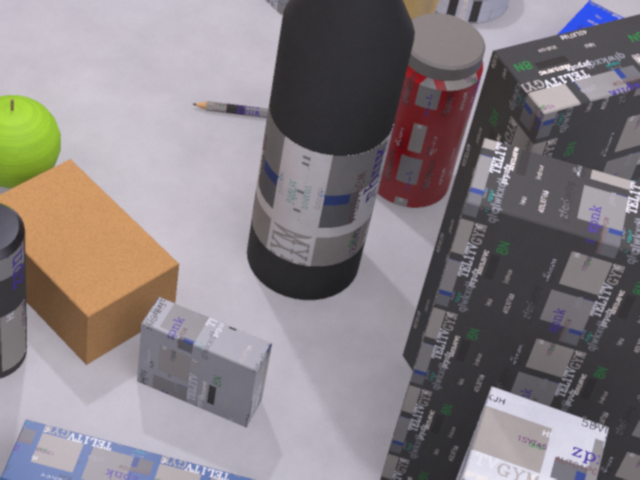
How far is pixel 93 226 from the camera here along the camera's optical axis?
1.052 metres

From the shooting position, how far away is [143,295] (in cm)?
103.3

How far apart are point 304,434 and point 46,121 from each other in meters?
0.310

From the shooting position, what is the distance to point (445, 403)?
916mm

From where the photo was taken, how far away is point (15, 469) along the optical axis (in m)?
0.931

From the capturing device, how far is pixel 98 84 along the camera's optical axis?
1.231 meters

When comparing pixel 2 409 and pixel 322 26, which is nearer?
pixel 322 26

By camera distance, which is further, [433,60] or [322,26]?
[433,60]

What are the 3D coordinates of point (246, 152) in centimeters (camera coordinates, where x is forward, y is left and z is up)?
(120.2, 6.0, 7.2)

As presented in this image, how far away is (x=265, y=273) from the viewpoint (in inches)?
43.38

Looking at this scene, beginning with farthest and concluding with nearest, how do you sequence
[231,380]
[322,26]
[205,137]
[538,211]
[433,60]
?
1. [205,137]
2. [433,60]
3. [231,380]
4. [322,26]
5. [538,211]

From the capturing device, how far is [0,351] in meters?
0.995

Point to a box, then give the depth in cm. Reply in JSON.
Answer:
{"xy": [203, 361], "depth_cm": 98.9}

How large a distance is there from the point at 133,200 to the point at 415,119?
0.230 meters

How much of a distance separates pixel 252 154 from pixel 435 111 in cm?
17.7

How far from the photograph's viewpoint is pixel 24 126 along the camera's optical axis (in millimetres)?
1098

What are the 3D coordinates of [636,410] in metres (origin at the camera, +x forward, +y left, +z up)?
(0.873, -0.188, -0.101)

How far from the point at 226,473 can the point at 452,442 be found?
0.483 feet
